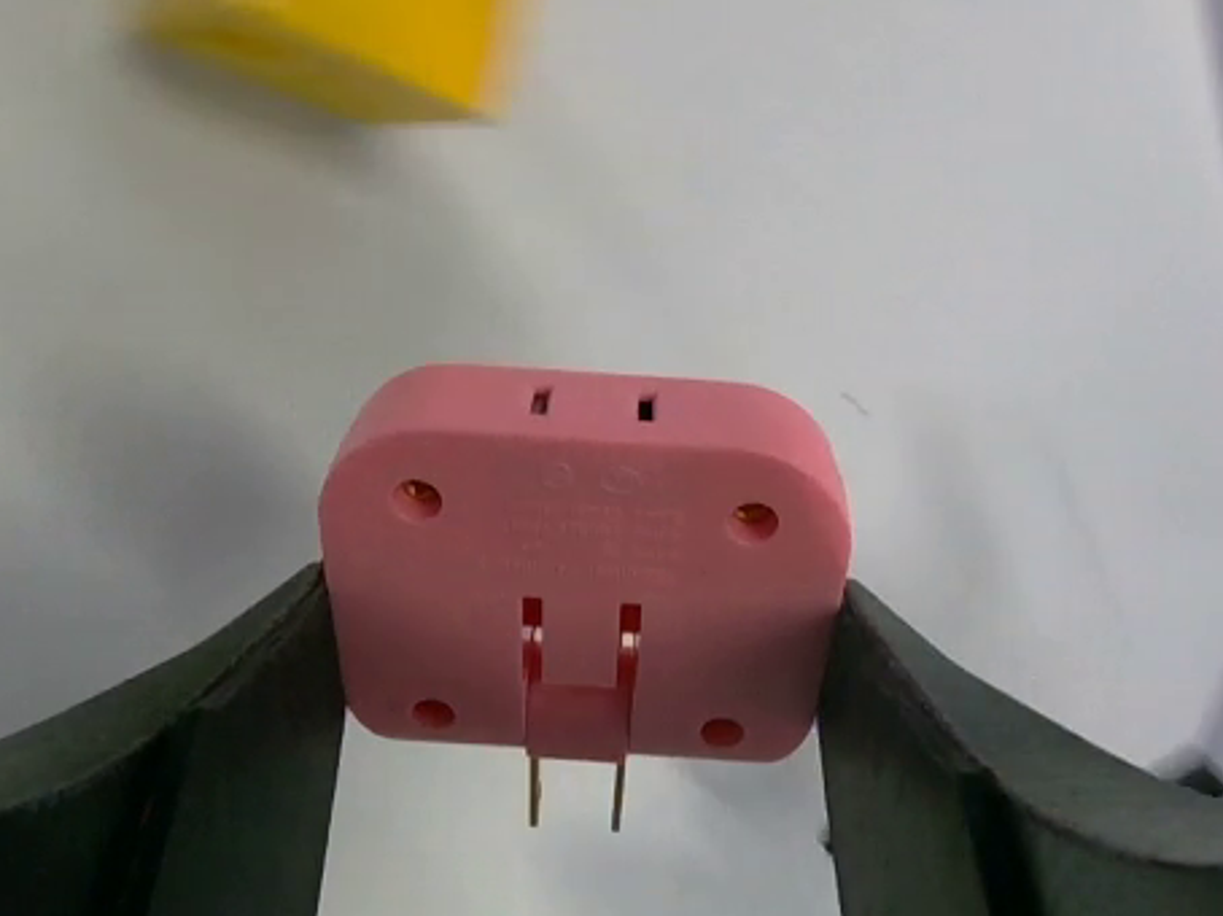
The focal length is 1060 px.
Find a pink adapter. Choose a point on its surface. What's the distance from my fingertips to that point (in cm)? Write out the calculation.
Where the fingertips would meet: pixel (595, 596), depth ≈ 14.9 cm
Pink adapter: pixel (583, 564), depth ≈ 12.6 cm
Ahead = object depth − fingertip depth = 12.6 − 14.9 = -2.3 cm
Right of the fingertips ≈ -0.1 cm
Down from the fingertips ≈ -0.6 cm
Straight-line distance = √(ahead² + right² + down²) = √((-2.3)² + (-0.1)² + (-0.6)²) = 2.4 cm
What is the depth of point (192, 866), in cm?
8.7
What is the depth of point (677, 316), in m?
0.344
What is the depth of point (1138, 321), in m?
0.577
